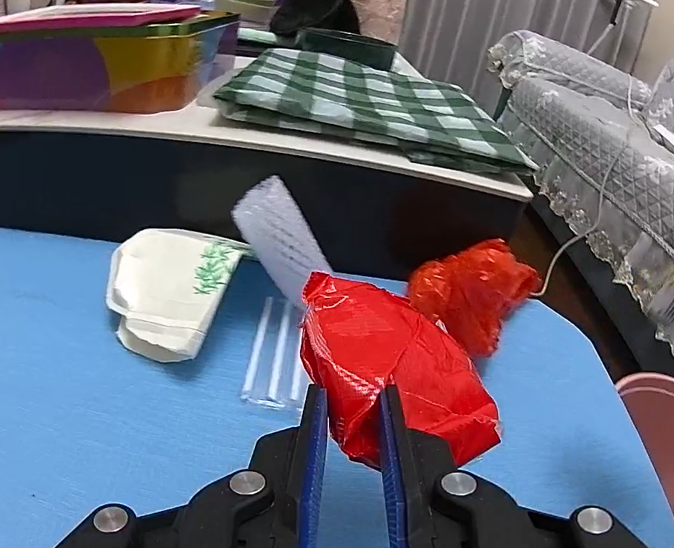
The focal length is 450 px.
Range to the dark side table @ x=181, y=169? The dark side table @ x=181, y=169 sits about 314 millimeters away.
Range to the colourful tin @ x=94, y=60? The colourful tin @ x=94, y=60 sits about 292 millimeters away.
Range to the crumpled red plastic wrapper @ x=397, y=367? The crumpled red plastic wrapper @ x=397, y=367 sits about 132 millimeters away.
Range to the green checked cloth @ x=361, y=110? The green checked cloth @ x=361, y=110 sits about 345 millimeters away.
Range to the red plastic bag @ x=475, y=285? The red plastic bag @ x=475, y=285 sits about 264 millimeters away.
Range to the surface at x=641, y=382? The surface at x=641, y=382 sits about 375 millimeters away.
